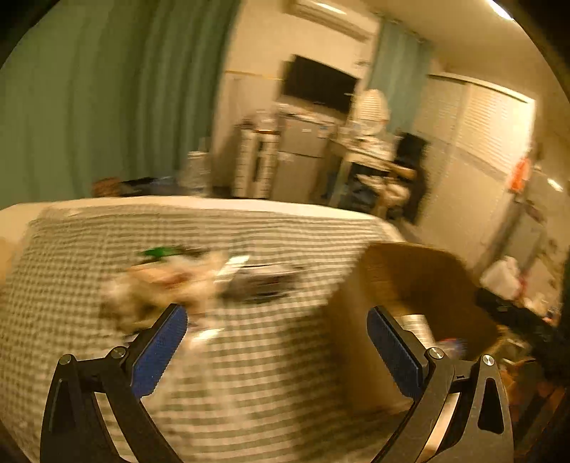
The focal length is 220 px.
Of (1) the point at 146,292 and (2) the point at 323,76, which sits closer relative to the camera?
(1) the point at 146,292

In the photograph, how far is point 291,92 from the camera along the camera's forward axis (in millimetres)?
1662

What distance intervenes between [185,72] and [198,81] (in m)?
0.17

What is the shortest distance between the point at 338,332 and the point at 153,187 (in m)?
1.70

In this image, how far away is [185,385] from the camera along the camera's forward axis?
0.731 ft

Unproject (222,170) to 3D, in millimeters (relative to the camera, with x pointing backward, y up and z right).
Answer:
(-2009, 718, -523)

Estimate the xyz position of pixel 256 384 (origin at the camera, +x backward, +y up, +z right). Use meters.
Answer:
(-0.249, -0.188, -0.027)

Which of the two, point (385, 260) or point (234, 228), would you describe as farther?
point (234, 228)

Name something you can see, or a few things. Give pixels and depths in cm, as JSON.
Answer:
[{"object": "checked cloth", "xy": [249, 392], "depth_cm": 23.8}, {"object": "cardboard box", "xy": [410, 281], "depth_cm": 37.4}]

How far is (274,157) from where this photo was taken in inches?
66.30

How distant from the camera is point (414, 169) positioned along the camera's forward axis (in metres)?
1.36

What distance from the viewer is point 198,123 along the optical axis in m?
1.73

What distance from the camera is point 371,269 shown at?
25.1cm

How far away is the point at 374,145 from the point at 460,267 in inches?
77.13

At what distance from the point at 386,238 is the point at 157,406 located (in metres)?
0.68

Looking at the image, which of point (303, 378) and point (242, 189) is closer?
point (303, 378)

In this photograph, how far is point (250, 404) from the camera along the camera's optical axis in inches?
8.84

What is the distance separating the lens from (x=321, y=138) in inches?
67.06
